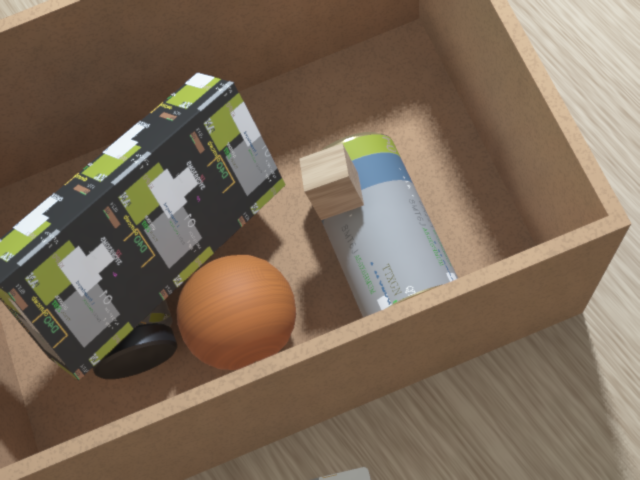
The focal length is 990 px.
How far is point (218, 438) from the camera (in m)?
0.579
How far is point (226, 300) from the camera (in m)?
0.604
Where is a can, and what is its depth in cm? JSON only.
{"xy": [386, 230], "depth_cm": 62.0}
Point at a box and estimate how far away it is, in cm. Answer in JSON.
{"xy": [136, 223], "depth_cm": 59.1}
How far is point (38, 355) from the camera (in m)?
0.686
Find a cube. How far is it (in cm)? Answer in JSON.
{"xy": [331, 181], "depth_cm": 59.8}
